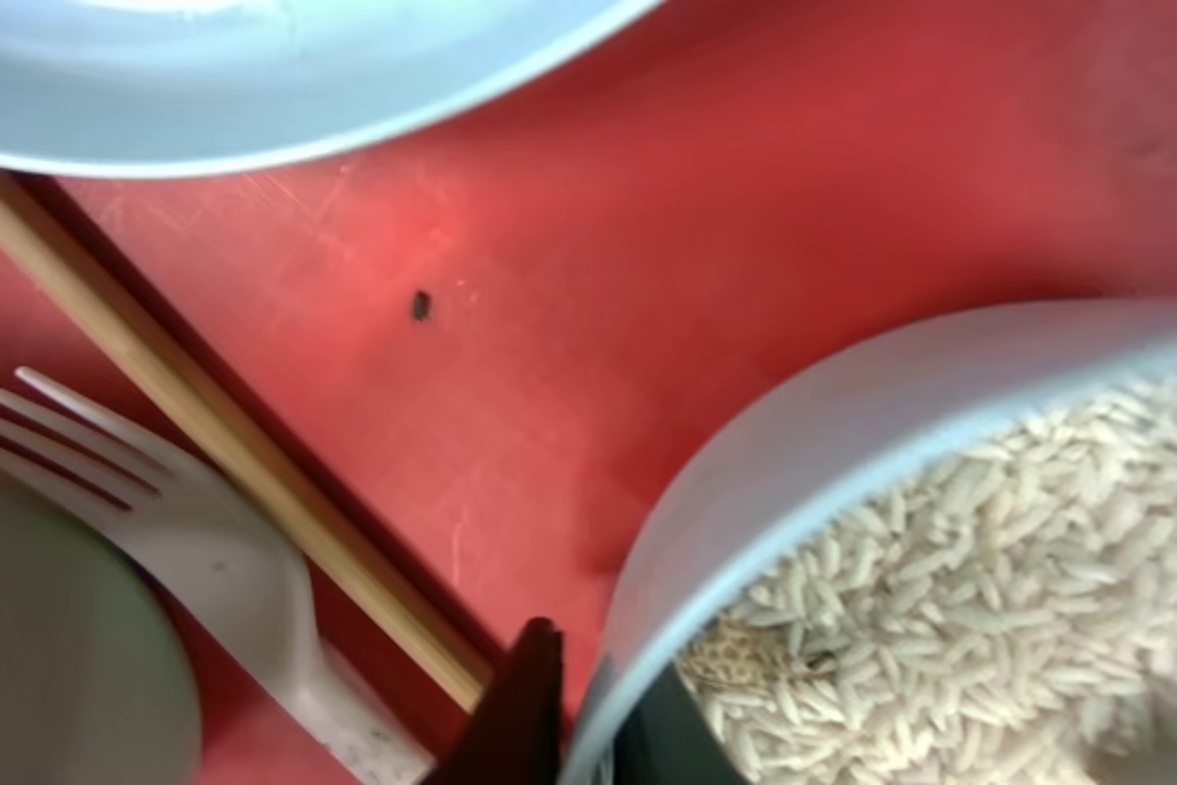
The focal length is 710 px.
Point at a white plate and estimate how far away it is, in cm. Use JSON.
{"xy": [112, 88], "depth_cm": 7.9}
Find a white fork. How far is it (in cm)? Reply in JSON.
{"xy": [179, 522], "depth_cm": 10.7}
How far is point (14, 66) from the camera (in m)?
0.079
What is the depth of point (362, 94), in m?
0.074
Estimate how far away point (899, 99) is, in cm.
7.6
